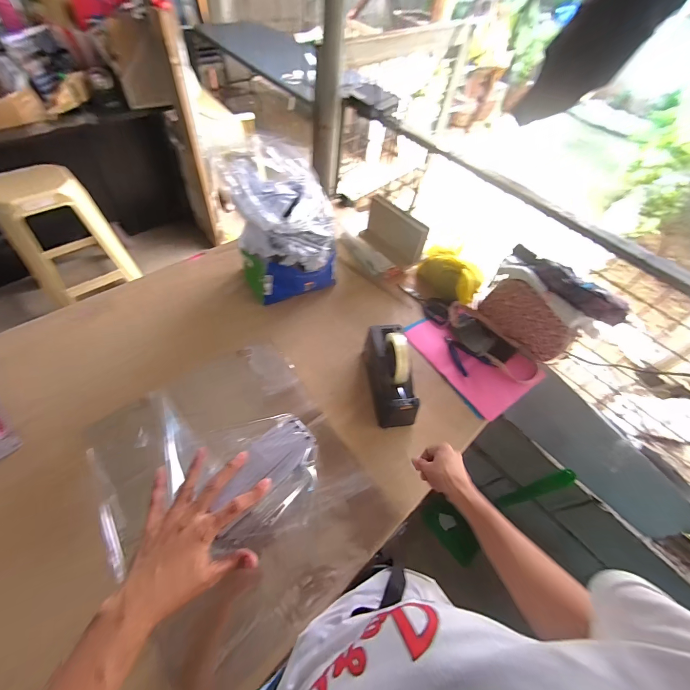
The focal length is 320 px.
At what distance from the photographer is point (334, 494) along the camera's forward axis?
58.2cm

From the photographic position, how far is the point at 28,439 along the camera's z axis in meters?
0.58

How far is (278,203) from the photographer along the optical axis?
0.60 metres

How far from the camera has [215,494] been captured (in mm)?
366

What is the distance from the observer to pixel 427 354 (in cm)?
81.5

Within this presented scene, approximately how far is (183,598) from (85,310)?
72.3 cm

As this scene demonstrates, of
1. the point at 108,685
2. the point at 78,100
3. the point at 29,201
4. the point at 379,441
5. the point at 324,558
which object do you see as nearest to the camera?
the point at 108,685

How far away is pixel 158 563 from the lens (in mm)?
316

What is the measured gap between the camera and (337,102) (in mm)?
966

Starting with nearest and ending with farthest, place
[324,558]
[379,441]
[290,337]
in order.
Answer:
[324,558] → [379,441] → [290,337]

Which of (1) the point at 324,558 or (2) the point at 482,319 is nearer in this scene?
(1) the point at 324,558

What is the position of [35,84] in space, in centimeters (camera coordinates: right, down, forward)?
(-159.6, -134.9, 163.5)

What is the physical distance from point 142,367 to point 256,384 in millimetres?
253

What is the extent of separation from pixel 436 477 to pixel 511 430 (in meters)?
0.76

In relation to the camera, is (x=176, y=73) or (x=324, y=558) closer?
(x=324, y=558)

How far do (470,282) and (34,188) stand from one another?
206.3cm

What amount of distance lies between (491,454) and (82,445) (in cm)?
126.0

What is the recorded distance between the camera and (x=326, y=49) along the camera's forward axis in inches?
34.46

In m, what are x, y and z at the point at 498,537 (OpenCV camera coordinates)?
(0.205, 0.255, 0.427)

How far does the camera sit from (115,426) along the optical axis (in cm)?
59.2

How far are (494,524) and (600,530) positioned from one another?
3.153 ft

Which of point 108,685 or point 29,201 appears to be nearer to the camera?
point 108,685

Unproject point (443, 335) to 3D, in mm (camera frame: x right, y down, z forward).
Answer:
(257, -24, 837)
